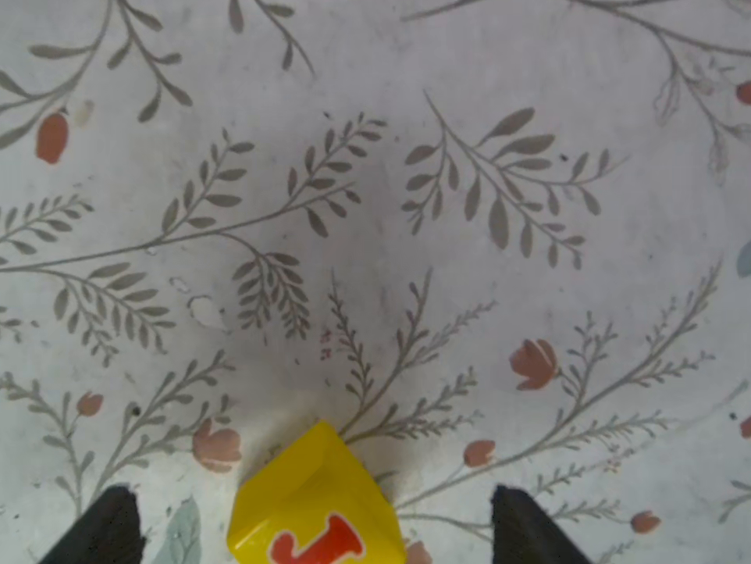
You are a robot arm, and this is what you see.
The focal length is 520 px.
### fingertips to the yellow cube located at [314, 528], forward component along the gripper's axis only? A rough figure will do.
1 centimeter forward.

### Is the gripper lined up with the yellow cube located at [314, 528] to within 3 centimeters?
Yes

